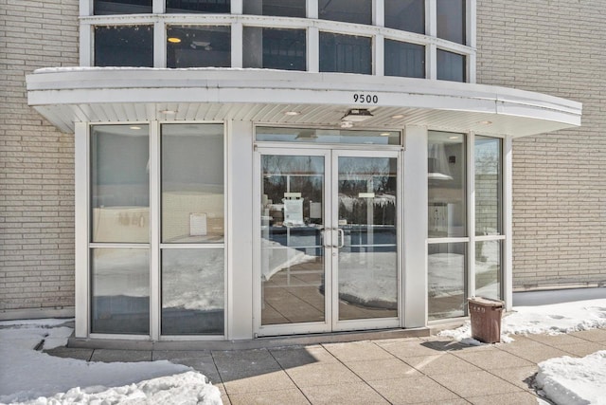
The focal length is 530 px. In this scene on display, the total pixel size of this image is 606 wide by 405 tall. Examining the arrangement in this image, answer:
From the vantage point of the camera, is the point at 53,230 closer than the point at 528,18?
Yes

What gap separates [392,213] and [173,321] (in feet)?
10.4

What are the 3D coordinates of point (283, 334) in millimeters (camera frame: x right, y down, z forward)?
(-246, 1666, 6703)

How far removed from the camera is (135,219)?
6.62m

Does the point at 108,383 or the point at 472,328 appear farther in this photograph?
the point at 472,328

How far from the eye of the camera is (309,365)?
5.86 meters

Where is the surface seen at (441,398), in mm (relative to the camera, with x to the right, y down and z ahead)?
(1297, 1833, 4953)

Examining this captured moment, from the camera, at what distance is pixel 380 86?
574 cm

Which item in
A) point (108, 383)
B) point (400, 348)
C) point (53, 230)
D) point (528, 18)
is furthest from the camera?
point (528, 18)

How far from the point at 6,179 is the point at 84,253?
2.08 m

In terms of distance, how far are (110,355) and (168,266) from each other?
1.21 meters

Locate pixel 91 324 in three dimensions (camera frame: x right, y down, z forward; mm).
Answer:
(-2628, 1517, 6578)

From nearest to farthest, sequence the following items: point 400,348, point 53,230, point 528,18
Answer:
point 400,348 → point 53,230 → point 528,18

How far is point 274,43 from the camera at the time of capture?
6.75 metres

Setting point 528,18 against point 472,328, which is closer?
point 472,328

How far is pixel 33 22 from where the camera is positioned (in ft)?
24.8

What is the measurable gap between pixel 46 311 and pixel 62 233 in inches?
44.7

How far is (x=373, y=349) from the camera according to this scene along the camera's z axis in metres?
6.46

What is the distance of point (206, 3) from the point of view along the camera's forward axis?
664 cm

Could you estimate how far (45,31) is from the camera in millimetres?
7574

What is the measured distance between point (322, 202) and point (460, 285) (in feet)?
8.13

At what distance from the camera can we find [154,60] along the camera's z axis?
259 inches

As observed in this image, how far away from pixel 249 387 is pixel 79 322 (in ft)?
8.54
